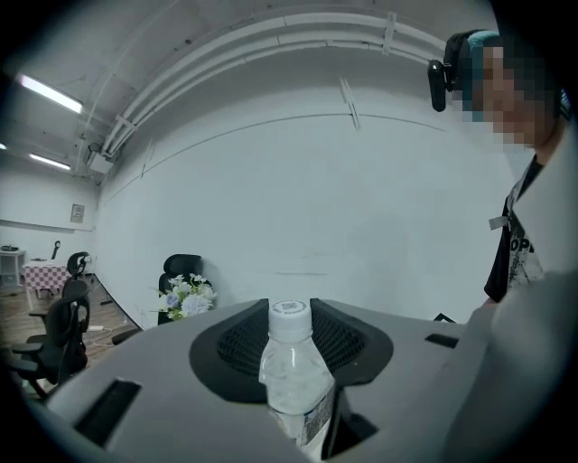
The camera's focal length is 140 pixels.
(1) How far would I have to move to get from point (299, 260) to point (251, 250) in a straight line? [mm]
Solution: 300 mm
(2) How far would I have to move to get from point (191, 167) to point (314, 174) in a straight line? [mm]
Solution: 1104 mm
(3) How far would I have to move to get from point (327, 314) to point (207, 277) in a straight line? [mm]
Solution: 1050 mm
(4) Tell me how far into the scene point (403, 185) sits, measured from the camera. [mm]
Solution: 670 mm
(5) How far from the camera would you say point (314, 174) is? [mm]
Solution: 783 mm
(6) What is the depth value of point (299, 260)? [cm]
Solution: 75.5 cm
